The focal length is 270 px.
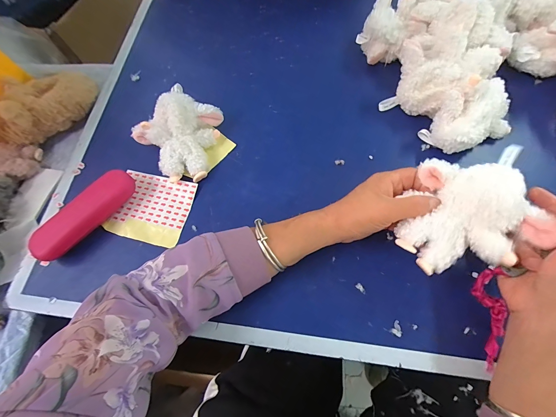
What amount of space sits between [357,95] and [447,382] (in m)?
0.437

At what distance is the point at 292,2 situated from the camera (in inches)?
21.58

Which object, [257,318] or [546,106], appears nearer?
[257,318]

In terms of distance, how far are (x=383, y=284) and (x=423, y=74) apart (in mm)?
301

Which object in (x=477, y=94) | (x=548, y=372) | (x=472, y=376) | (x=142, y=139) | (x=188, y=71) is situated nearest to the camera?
(x=548, y=372)

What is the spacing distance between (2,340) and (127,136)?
31.5 cm

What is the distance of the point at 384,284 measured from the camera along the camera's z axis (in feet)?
1.117

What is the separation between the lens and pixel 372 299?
33.5 cm

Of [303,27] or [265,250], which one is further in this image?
[303,27]

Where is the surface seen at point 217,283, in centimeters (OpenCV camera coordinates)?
(-6.3, 7.9, 28.6)

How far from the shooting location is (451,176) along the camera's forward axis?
0.966 feet

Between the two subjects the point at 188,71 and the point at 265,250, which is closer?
the point at 265,250

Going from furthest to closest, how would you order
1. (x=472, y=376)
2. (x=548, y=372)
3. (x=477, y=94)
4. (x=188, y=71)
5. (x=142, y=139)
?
(x=188, y=71)
(x=142, y=139)
(x=477, y=94)
(x=472, y=376)
(x=548, y=372)

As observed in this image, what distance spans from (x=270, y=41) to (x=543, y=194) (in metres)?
0.470

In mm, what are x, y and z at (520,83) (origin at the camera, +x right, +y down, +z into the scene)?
(396, -204, 445)

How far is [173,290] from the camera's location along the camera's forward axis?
0.918 ft

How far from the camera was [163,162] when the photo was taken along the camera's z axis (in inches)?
15.43

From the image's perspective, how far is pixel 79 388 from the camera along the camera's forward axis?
0.198 meters

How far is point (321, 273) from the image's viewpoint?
1.143ft

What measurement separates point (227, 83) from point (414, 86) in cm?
29.6

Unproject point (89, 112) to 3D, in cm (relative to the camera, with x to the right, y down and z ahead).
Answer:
(-32.3, -16.4, 46.8)

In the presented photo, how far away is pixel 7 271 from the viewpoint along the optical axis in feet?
1.240

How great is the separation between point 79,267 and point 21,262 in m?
0.080
